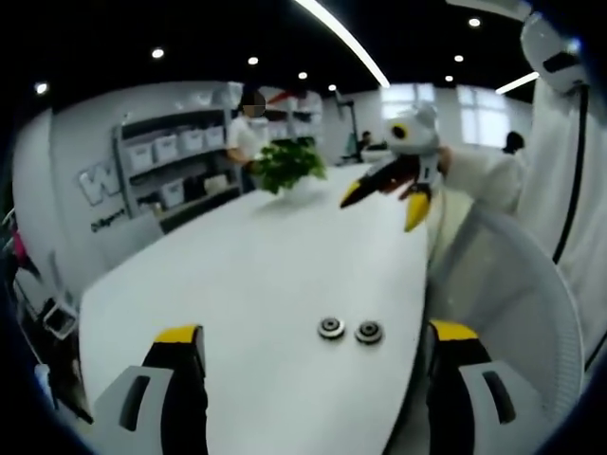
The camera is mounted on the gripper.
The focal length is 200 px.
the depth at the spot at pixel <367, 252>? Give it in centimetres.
~50.3 centimetres
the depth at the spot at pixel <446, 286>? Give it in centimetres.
~30.9 centimetres
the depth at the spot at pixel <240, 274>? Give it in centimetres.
~49.9 centimetres
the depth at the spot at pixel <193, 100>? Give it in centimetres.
~171.0 centimetres
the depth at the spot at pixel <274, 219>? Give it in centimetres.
~83.2 centimetres
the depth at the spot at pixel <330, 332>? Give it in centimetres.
~28.6 centimetres
